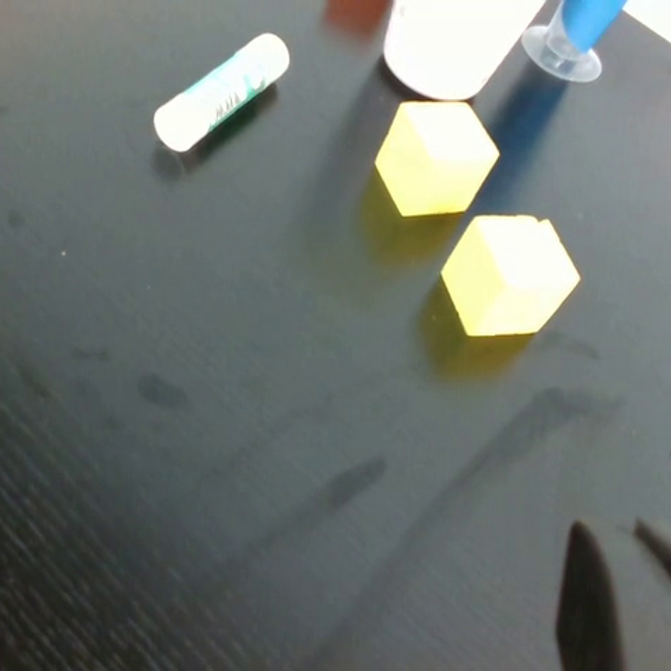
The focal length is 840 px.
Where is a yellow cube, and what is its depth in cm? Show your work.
Pixel: (438, 154)
Edges: (376, 159), (496, 159)
Span in the image = 496 - 376 = 120 px
True span ≈ 5.6 cm
Distance = focal length × true span / span in the image = 840 × 5.6 / 120 = 39.2 cm
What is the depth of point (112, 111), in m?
0.38
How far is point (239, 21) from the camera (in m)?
0.45
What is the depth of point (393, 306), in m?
0.35
